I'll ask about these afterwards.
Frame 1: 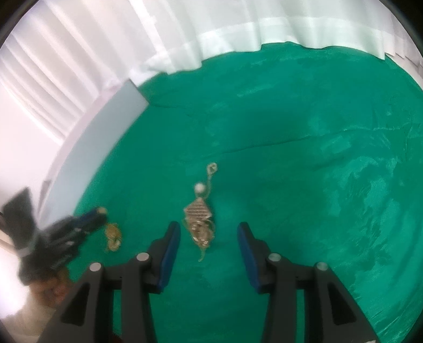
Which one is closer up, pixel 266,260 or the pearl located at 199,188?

Pixel 266,260.

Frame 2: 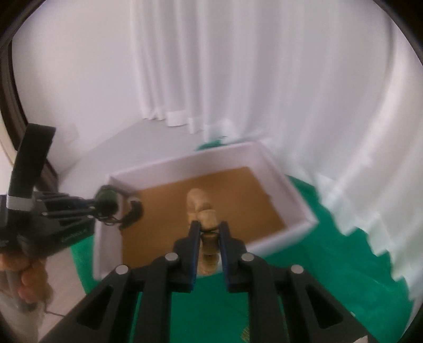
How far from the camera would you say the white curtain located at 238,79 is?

Roughly 17.7 in.

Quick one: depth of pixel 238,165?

Roughly 21.2 in.

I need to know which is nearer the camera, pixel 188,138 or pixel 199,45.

Pixel 199,45.

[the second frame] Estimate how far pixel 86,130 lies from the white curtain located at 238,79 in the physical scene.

Roughly 32.0 in.

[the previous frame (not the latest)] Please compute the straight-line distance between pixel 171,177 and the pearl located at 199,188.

Roughly 2.2 in.

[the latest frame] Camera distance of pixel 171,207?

Roughly 17.8 in.

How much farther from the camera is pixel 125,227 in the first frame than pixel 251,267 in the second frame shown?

6.0 in.

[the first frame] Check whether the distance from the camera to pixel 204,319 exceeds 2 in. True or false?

True.

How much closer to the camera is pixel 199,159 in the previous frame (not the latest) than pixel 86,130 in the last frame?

18.2 in.

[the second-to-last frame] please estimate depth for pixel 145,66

Roughly 18.9 in.

